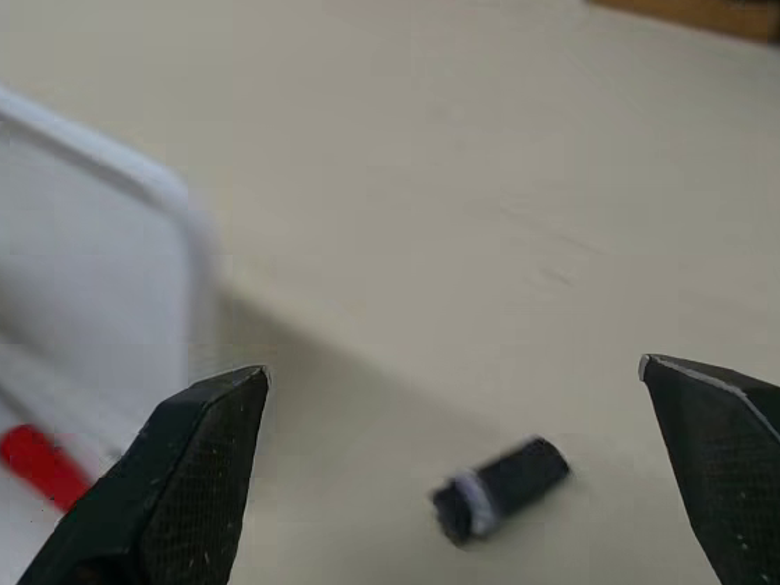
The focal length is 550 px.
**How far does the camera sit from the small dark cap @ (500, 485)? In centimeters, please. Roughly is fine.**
16 cm

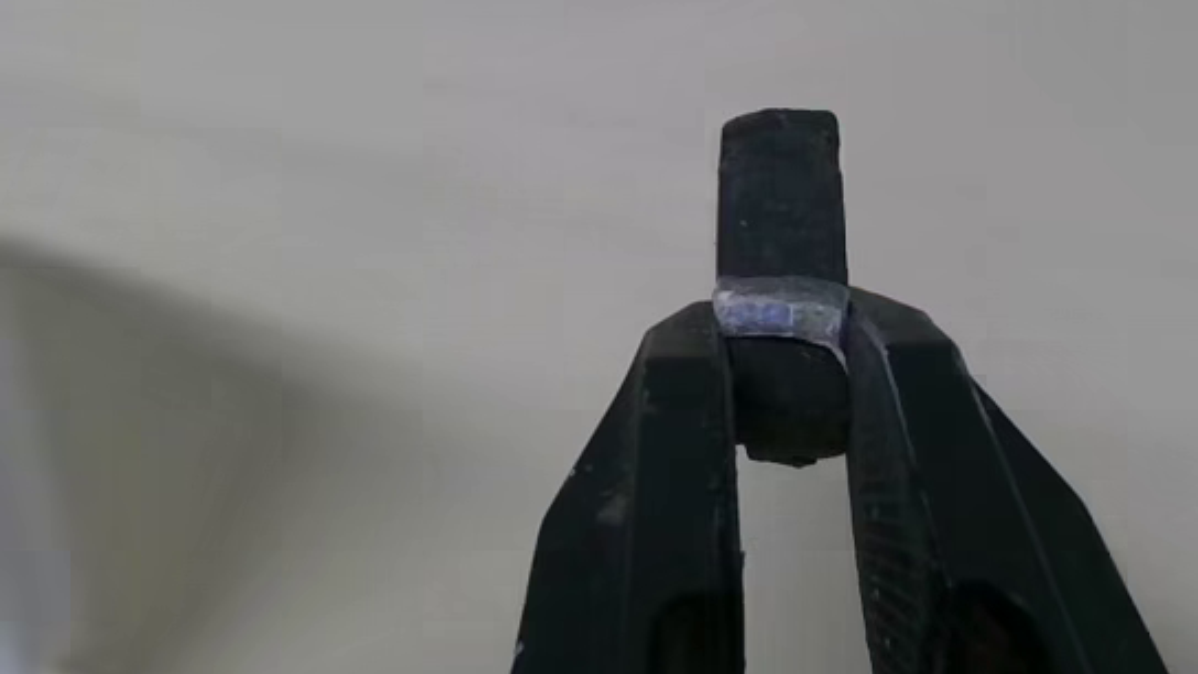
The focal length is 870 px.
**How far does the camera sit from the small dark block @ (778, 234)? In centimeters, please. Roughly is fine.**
10 cm

